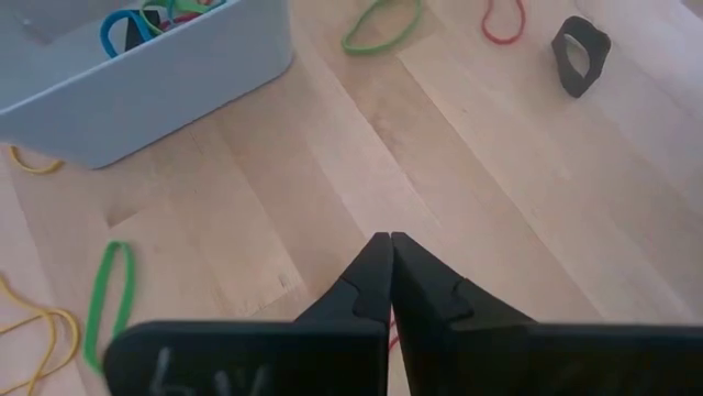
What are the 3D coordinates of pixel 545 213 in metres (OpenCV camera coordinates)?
(0.127, 0.012, 0.229)

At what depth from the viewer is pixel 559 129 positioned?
9.69 inches

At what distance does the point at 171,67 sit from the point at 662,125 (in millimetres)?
321

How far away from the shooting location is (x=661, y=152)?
23.9 centimetres

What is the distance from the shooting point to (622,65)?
0.850ft

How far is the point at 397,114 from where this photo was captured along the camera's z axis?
254 mm

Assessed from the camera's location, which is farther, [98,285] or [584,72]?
[584,72]

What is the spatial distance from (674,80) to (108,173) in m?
0.408

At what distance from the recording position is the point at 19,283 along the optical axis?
22.6cm

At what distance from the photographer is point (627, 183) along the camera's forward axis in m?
0.233

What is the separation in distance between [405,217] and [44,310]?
0.234 meters

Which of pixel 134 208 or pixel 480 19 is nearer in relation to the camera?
pixel 134 208

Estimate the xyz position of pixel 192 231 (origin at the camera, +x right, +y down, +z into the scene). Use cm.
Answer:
(-10.2, 2.3, 23.3)

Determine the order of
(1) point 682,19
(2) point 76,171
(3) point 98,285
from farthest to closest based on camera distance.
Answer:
(1) point 682,19 > (2) point 76,171 > (3) point 98,285

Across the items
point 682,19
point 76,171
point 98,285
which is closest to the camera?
point 98,285

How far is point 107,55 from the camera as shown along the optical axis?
0.892 feet

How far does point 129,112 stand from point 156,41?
5.5 centimetres

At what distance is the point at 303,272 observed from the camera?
8.81 inches

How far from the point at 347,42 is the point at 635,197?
22.7 cm

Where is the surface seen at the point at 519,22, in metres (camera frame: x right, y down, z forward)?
(0.132, -0.134, 0.273)

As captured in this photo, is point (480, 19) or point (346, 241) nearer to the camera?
point (346, 241)

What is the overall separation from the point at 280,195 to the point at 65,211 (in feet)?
0.482

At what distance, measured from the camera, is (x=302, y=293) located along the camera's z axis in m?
0.220
